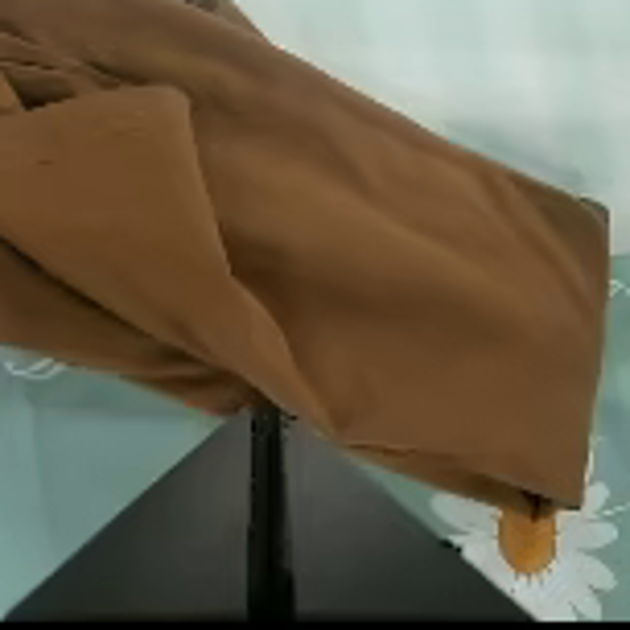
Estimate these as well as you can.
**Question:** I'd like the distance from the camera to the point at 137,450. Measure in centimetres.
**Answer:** 39.3 centimeters

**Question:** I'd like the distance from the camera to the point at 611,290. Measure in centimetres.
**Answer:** 54.1 centimeters

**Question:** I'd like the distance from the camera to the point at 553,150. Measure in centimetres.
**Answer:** 53.2 centimeters

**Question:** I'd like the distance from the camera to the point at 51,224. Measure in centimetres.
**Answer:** 35.8 centimeters

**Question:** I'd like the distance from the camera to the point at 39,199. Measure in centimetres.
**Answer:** 35.6 centimeters

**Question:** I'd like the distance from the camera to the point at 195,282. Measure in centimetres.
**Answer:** 37.8 centimeters

